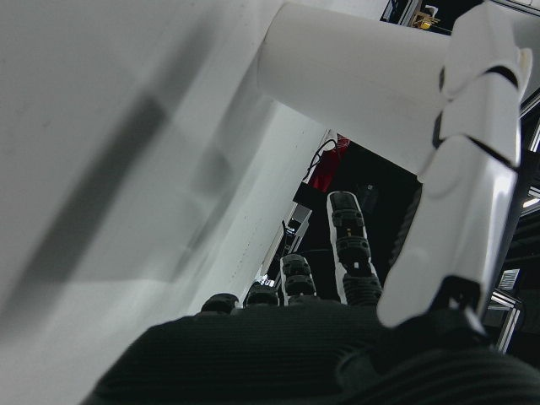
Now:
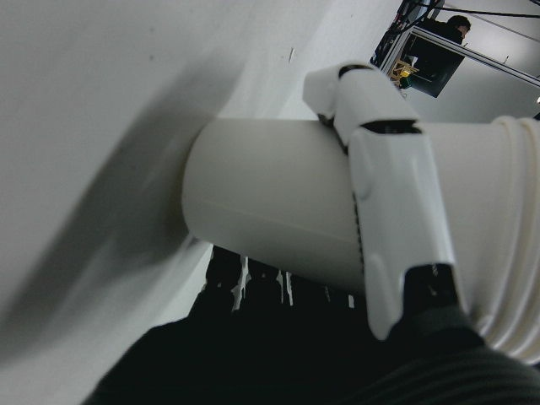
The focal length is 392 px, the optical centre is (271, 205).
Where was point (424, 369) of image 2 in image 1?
on the gripper
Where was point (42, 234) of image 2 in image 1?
[206, 51]
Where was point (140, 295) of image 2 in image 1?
[236, 149]
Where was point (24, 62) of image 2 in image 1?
out of view
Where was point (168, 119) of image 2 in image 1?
out of view
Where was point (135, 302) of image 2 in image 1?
[233, 153]
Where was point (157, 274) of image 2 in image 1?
[246, 135]
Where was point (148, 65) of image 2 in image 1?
out of view
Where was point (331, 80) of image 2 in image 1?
out of view
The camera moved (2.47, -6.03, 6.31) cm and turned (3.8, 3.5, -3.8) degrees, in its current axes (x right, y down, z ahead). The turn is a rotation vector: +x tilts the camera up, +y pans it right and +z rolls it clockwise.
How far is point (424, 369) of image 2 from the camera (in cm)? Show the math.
Same point in image 1: it moves with the camera, so can't triangulate
Estimated depth ≈ 6.7 cm
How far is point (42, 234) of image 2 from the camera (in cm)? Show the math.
Same point in image 1: (206, 51)
Lens distortion: small
Corrected for the turn = (206, 51) rotated by (-3.8, -3.5, 3.8) degrees = (192, 74)
Disparity in y = 74 - 234 = -160 px
Pixels from centre = 74 - 205 = -131 px
Depth = (focal length × move down - pixels from centre × move ahead) / disparity = (392 × (-6.03) - (-131) × 6.31) / (-160) = (-2363.76 - (-826.61)) / (-160) = -1537.15 / (-160) = 9.6 cm
